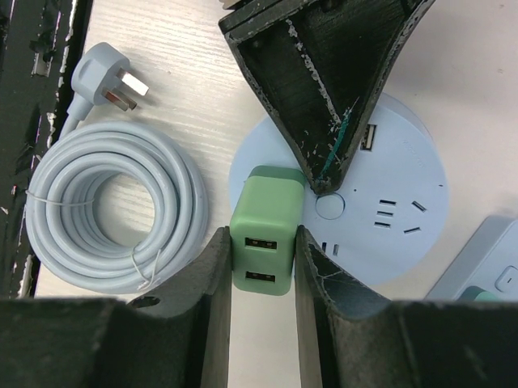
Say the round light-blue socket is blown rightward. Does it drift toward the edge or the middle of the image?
the edge
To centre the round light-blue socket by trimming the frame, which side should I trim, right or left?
left
